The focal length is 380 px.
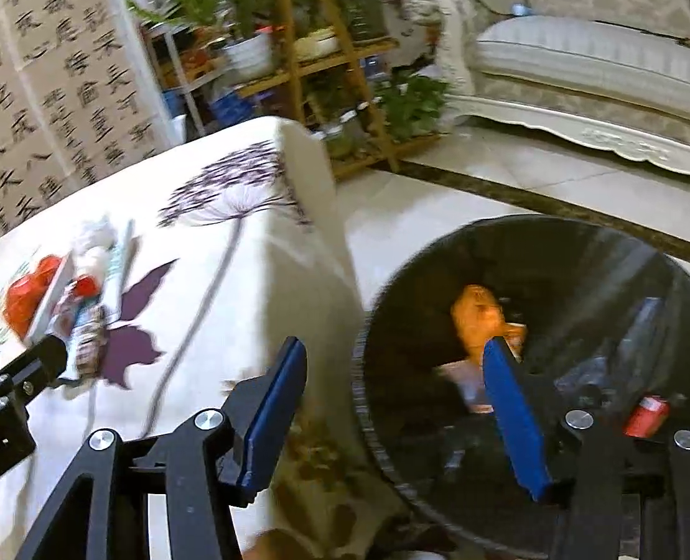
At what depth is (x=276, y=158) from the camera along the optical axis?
1.067 ft

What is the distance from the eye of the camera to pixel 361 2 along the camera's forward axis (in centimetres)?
101.3

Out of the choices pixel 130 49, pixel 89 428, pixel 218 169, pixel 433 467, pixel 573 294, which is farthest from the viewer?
pixel 130 49

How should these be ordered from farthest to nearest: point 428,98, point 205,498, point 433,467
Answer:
point 428,98
point 433,467
point 205,498

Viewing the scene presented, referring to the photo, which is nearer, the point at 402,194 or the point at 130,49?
the point at 130,49

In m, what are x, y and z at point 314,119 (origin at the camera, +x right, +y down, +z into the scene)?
(-0.123, -0.584, 1.325)

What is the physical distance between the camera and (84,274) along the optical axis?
0.234m

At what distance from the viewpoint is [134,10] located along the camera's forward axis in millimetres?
747

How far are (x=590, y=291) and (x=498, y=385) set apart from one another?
25.2cm

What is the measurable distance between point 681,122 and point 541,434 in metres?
1.417

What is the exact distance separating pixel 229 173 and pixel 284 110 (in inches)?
42.31

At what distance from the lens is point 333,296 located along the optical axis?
0.299m

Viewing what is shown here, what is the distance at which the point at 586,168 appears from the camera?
118.0 centimetres

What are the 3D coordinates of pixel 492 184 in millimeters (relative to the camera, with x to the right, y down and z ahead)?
(510, -333, 1240)

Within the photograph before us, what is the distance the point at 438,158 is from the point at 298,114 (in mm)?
588

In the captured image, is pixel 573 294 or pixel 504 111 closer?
pixel 573 294

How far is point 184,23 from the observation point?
0.912m

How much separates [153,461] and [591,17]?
2.008 m

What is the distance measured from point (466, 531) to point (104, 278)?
11.10 inches

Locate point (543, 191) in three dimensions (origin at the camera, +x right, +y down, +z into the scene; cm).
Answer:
(67.0, -29.6, 115.5)

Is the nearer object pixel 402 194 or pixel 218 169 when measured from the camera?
pixel 218 169

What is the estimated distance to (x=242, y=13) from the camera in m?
1.012

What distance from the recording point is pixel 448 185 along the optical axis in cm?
129.1
